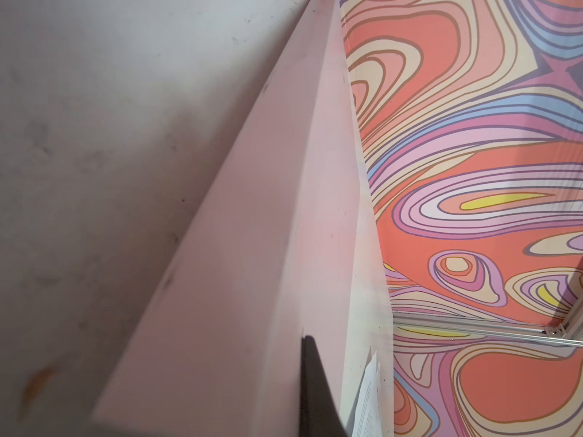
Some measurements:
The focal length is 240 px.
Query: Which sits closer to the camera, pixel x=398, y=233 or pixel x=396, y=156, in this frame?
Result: pixel x=396, y=156
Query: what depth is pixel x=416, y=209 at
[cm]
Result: 55.1
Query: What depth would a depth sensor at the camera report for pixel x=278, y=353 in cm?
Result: 7.5
